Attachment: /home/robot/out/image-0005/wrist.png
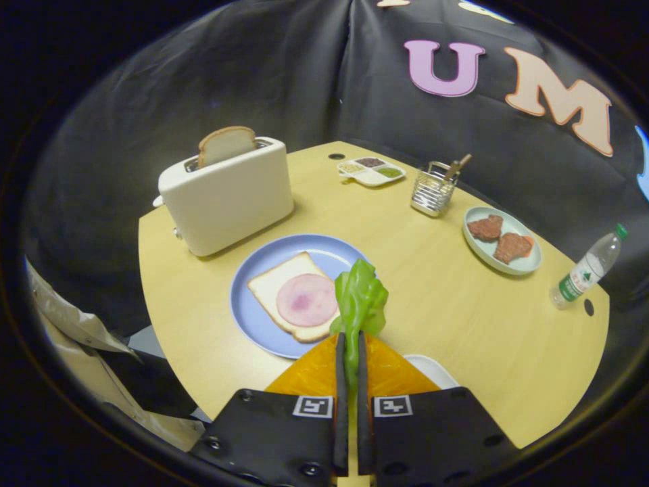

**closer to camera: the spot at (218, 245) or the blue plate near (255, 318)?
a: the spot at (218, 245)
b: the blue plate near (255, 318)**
b

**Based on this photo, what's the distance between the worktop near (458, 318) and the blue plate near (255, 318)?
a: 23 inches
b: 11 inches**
b

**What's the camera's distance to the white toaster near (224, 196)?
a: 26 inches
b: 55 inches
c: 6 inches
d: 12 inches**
d

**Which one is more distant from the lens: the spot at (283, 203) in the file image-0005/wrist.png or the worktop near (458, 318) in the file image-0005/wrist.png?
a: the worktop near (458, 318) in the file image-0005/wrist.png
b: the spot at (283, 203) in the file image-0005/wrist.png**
b

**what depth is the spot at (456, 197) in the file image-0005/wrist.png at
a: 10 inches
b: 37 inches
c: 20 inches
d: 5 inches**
c

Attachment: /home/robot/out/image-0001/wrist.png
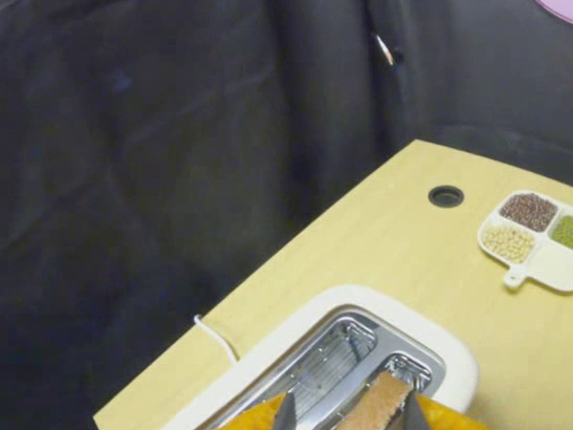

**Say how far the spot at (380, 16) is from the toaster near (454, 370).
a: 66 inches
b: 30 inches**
b

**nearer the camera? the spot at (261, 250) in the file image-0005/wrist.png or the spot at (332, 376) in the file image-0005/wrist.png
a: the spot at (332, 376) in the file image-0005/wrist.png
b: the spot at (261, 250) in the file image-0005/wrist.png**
a

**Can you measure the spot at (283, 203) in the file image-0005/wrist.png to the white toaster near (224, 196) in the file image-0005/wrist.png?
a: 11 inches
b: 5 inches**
b

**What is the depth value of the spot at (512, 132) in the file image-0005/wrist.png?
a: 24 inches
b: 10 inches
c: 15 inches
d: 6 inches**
c

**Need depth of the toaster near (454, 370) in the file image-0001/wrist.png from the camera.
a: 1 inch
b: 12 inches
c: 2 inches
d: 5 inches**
d

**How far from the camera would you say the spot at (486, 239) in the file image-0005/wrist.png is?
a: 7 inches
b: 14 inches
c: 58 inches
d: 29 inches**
b

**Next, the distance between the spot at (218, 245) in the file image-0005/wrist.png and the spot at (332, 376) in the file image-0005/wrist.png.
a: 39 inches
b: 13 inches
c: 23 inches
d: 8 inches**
b

